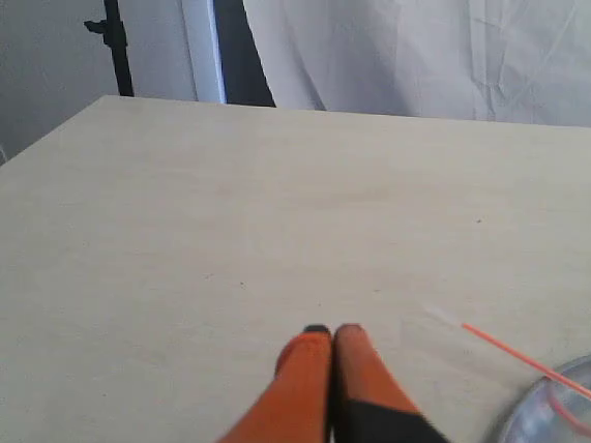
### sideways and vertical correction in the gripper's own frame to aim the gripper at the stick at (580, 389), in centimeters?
right 14.7; down 12.8

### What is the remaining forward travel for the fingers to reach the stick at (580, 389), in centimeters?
15.2

